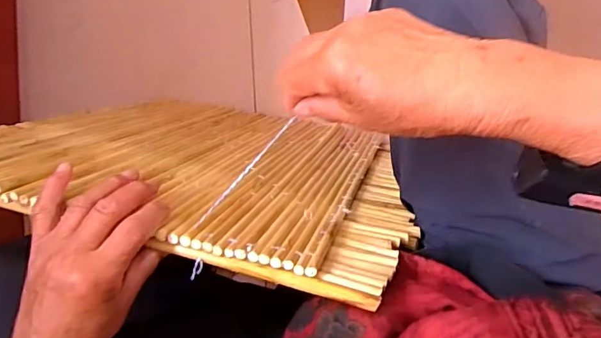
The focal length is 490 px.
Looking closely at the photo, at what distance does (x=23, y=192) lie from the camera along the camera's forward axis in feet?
1.211

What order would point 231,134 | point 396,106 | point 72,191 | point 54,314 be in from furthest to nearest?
1. point 231,134
2. point 72,191
3. point 54,314
4. point 396,106

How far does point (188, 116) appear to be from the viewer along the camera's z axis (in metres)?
0.704

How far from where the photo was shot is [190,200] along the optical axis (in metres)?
0.401

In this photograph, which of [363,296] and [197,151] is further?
[197,151]

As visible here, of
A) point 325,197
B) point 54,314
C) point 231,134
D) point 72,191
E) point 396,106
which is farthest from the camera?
point 231,134

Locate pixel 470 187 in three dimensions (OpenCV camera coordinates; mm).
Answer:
(132, 14, 378)

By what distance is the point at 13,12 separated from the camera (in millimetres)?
835

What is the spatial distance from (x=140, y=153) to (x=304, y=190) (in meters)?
0.178

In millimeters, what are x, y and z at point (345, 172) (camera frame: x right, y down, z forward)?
(49, 3, 533)

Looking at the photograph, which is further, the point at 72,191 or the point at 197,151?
the point at 197,151

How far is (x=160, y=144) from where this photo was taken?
21.35 inches

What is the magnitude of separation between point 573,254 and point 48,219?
1.261 feet

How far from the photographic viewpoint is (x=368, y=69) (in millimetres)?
253

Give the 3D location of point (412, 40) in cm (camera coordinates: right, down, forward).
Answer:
(6.0, -6.9, 25.8)

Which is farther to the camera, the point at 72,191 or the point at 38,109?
the point at 38,109

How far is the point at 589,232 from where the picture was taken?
0.377 meters

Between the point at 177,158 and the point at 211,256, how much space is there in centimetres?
18.9

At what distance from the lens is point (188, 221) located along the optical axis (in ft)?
1.196

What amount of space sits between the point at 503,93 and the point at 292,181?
0.889 ft

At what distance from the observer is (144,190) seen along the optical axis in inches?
14.02

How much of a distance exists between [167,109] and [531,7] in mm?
504

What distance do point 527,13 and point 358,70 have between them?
0.204m
